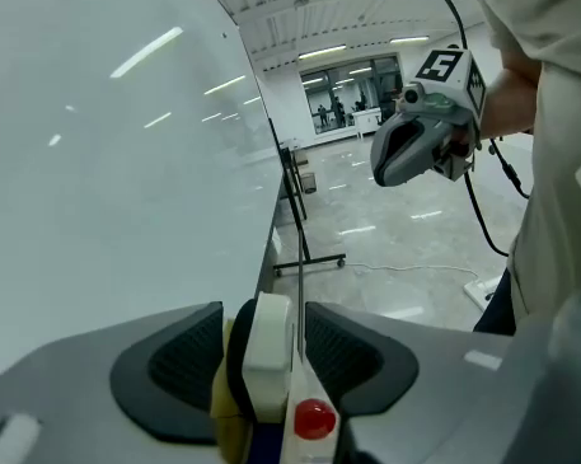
> How far from the camera would you say the surface at (364, 104) is? (Unit: m)
Around 4.04 m
> If you stretched a string from the surface at (148, 156) straight to the surface at (407, 143), how long would it be? (Unit: m)
Around 0.27 m
> What depth does the camera see the surface at (407, 143) at? (Unit: m)
Around 0.19 m
> How far from the camera would you say the surface at (360, 54) is? (Unit: m)
Around 3.33 m
> Please determine how far apart the surface at (134, 275) and the surface at (324, 284) are. (Unit: m)
Around 1.39 m
> For the surface at (387, 107) and the surface at (324, 284), whose distance to the camera is larger?
The surface at (387, 107)
